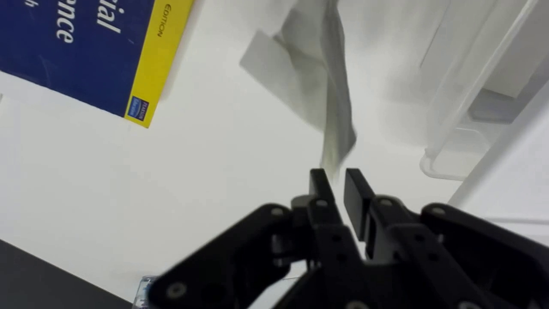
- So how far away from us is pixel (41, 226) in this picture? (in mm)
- Around 549 millimetres.
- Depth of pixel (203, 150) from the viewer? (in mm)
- Roughly 396 millimetres from the viewpoint.
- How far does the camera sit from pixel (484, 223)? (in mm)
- The camera is 113 millimetres from pixel (484, 223).
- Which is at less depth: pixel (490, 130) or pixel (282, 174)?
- Pixel (490, 130) sits closer.
